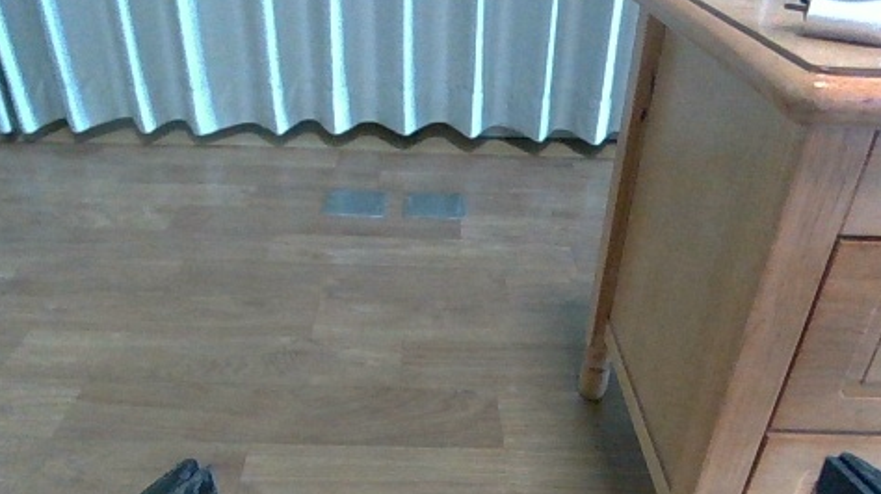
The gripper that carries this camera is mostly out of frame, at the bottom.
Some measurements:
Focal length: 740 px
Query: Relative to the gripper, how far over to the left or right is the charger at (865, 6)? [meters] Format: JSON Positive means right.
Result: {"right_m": 0.236}
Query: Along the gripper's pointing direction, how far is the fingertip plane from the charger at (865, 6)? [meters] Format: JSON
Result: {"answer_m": 0.382}
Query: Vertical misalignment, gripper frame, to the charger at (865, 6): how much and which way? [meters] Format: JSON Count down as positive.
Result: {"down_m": -0.022}
